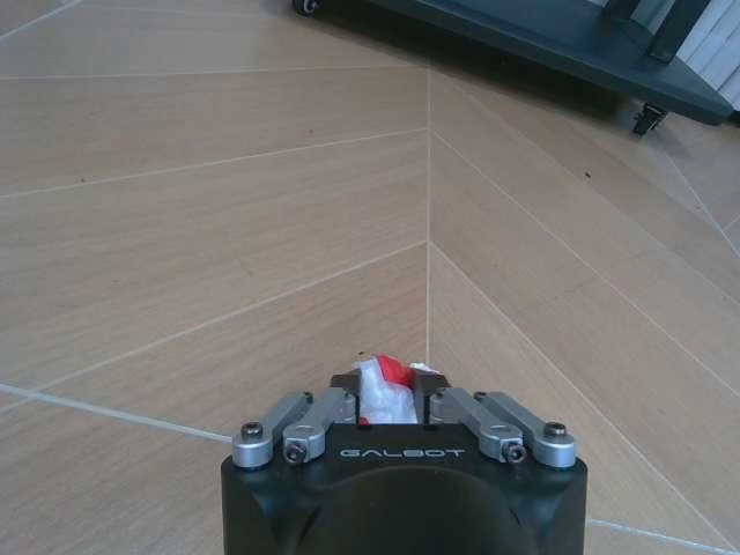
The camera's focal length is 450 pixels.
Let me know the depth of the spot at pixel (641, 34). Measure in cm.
83.0 cm
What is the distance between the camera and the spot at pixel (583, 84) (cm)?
80.7 cm
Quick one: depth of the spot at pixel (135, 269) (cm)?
28.4 cm
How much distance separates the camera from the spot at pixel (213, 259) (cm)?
30.8 cm
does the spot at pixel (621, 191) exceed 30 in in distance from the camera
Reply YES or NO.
NO
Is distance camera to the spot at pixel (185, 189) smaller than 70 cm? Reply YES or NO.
YES
